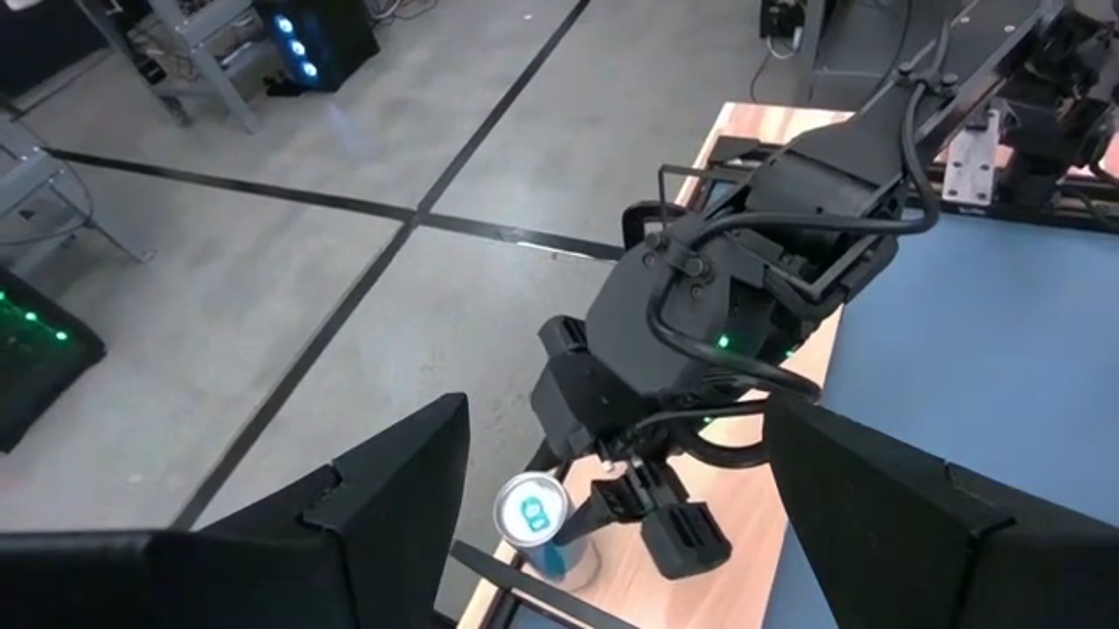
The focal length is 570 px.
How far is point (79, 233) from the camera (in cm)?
274.0
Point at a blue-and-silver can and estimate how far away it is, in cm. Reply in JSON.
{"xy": [534, 507], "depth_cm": 38.9}
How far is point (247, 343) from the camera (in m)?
2.032
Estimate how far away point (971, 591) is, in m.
0.059
